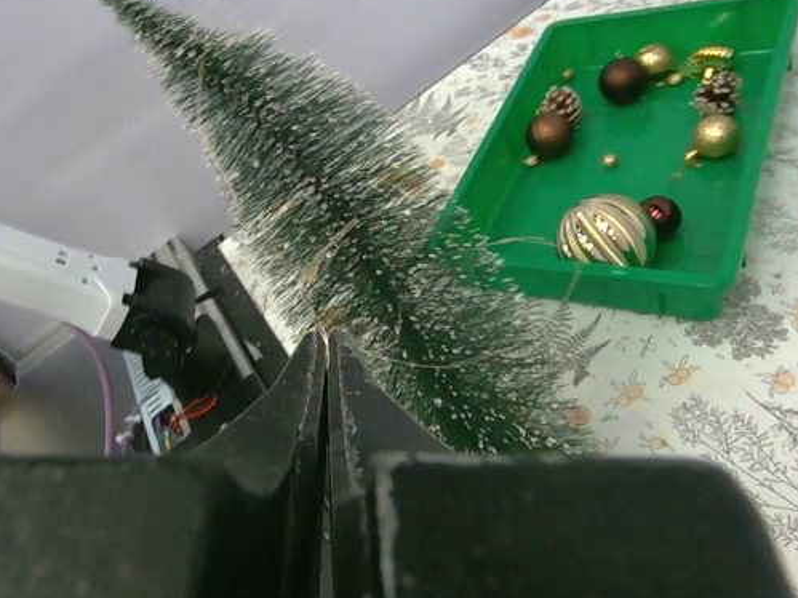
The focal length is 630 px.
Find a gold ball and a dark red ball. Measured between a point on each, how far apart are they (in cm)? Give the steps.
Gold ball: at (718, 133), depth ≈ 54.4 cm
Dark red ball: at (666, 213), depth ≈ 51.4 cm
Offset in the image plane ≈ 9.6 cm
Depth offset = 54.4 - 51.4 = 3.0 cm
Straight-line distance = sqrt(offset in the image plane^2 + depth offset^2) = sqrt(9.6^2 + 3.0^2) = 10.1 cm
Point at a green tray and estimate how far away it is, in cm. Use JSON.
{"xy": [509, 200], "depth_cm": 65.2}
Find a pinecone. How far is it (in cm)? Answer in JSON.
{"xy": [718, 96], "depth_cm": 57.7}
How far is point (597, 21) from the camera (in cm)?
69.8
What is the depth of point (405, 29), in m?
0.92
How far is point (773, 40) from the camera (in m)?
0.61
